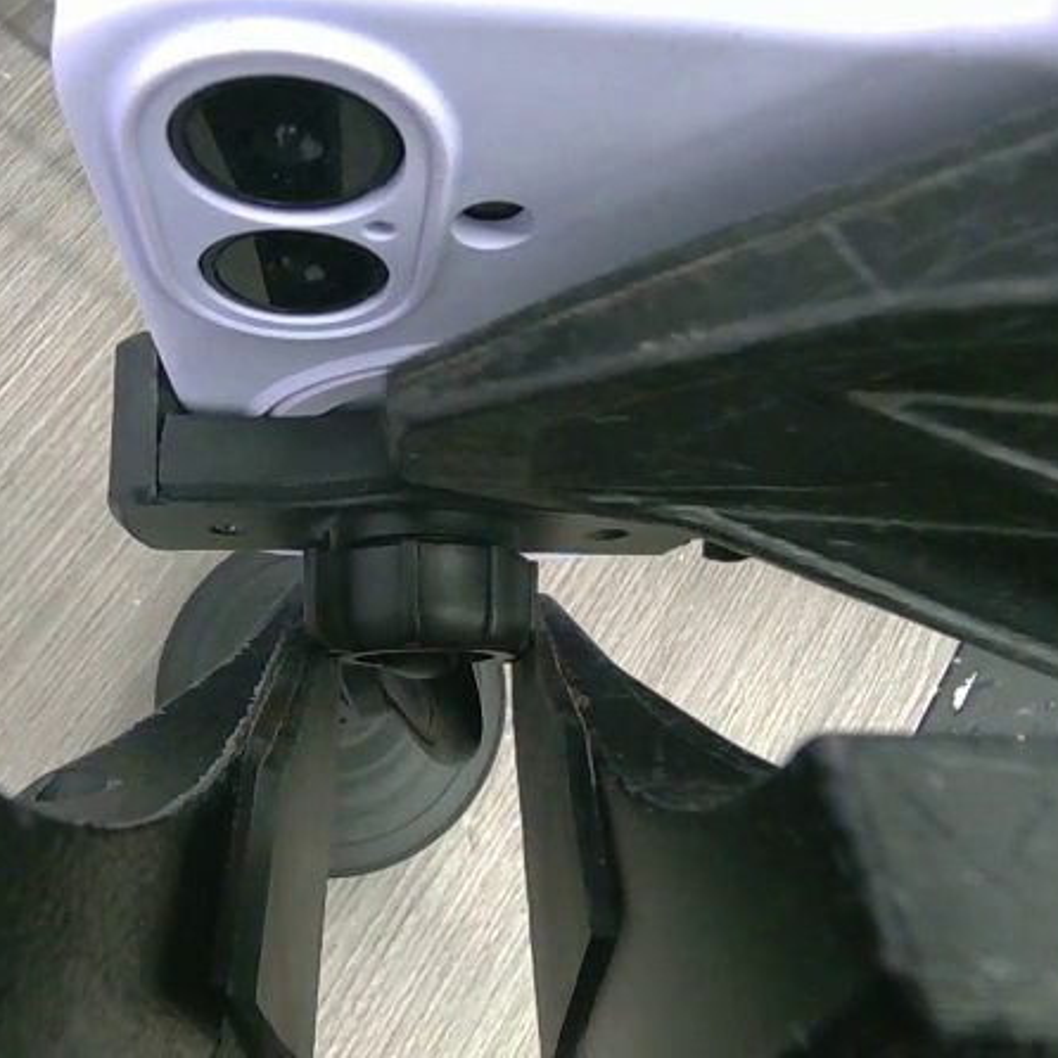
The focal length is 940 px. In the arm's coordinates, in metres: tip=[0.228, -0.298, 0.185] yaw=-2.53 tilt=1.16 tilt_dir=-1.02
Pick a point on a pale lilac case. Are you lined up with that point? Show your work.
Pale lilac case: pixel (634, 134)
Going straight down, the gripper lands at: (424, 607)
Offset right in the picture ~ 0.001 m
Offset up in the picture ~ 0.017 m
Picture right, in the arm's axes = (cos(yaw), sin(yaw)) = (cos(-2.53), sin(-2.53)) = (-0.819, -0.574)
Picture up, in the arm's axes = (-sin(yaw), cos(yaw)) = (0.574, -0.819)
Move = offset right * picture right + offset up * picture up = 0.001 * (-0.819, -0.574) + 0.017 * (0.574, -0.819) = (0.009, -0.014) m
New position = tip + move = (0.228, -0.298) + (0.009, -0.014) = (0.237, -0.312) m
Distance to move = sqrt(0.009**2 + (-0.014)**2) = 0.017 m
Lined up (within 0.02 m)? 0.017 < 0.02, so yes
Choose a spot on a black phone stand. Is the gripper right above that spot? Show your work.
Black phone stand: pixel (236, 485)
Going straight down, the gripper lands at: (424, 607)
Offset right in the picture ~ -0.028 m
Offset up in the picture ~ 0.006 m
Picture right, in the arm's axes = (cos(yaw), sin(yaw)) = (cos(-2.53), sin(-2.53)) = (-0.819, -0.574)
Picture up, in the arm's axes = (-sin(yaw), cos(yaw)) = (0.574, -0.819)
Move = offset right * picture right + offset up * picture up = -0.028 * (-0.819, -0.574) + 0.006 * (0.574, -0.819) = (0.026, 0.011) m
New position = tip + move = (0.228, -0.298) + (0.026, 0.011) = (0.254, -0.287) m
Distance to move = sqrt(0.026**2 + 0.011**2) = 0.028 m
Lined up (within 0.02 m)? 0.028 >= 0.02, so no
